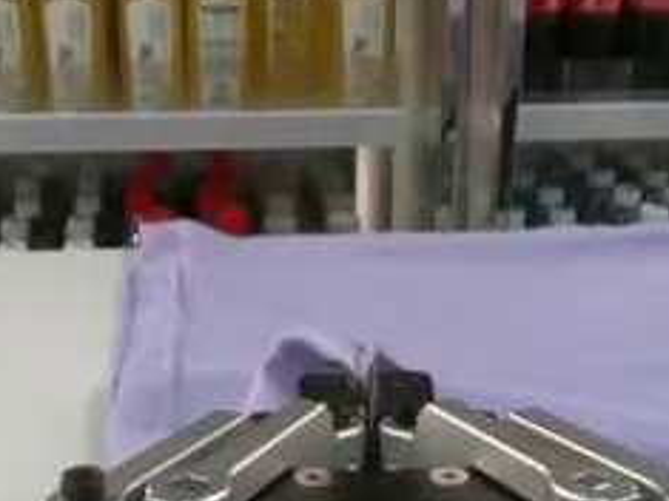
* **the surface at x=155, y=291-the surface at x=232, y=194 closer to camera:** surface at x=155, y=291
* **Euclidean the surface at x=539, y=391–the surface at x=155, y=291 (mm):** 156
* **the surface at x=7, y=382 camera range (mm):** 319
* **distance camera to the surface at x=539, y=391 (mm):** 326
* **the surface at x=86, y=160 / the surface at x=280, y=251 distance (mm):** 787
